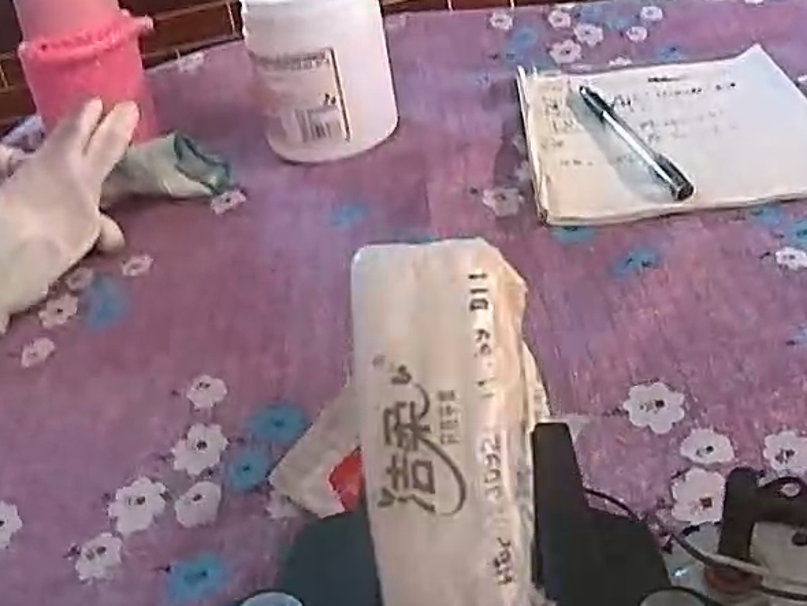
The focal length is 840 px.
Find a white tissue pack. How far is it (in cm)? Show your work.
Position in the image: (446, 396)
Opposite edges: (364, 468), (530, 453)
Span in the image = sqrt((530 - 364)^2 + (468 - 453)^2) = 167 px
Physical span: about 1.8 cm
Distance from the camera = focal length * physical span / span in the image = 840 * 1.8 / 167 = 9.1 cm
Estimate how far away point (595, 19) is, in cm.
63.8
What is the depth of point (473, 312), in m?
0.090
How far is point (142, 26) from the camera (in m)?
0.515
